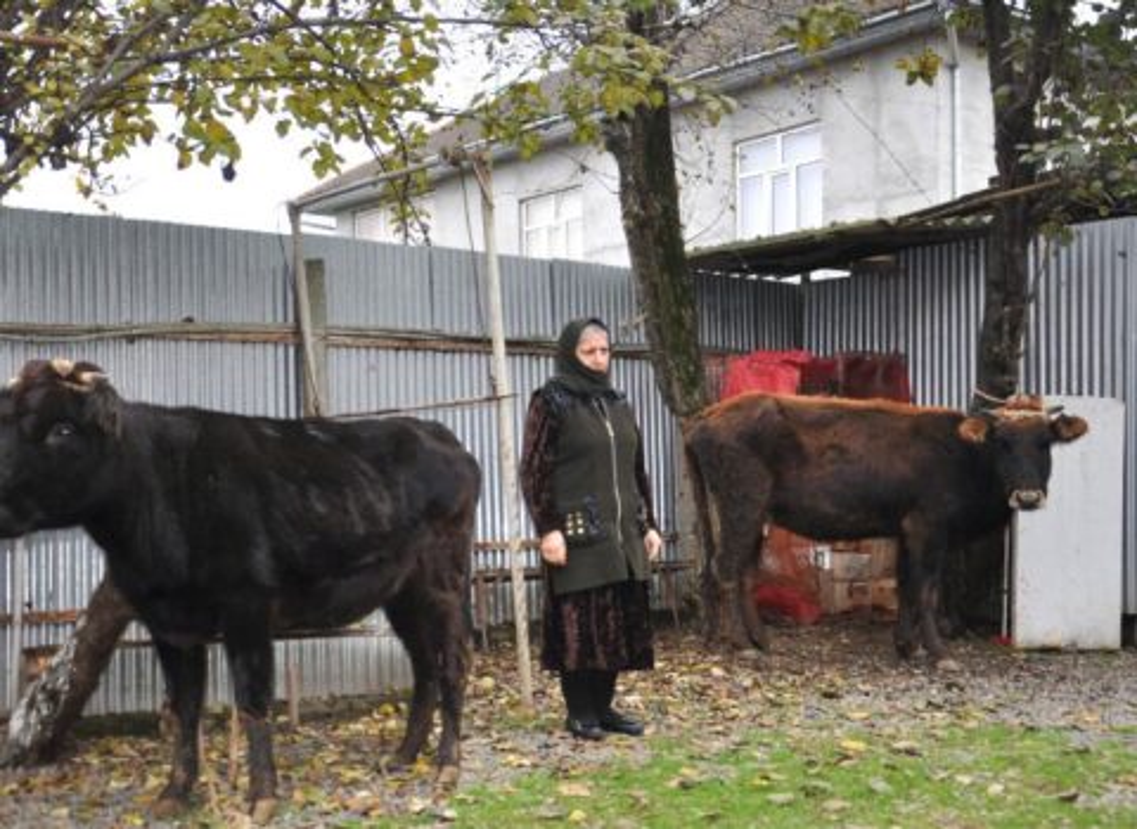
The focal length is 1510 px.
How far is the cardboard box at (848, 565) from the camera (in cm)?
1327.3
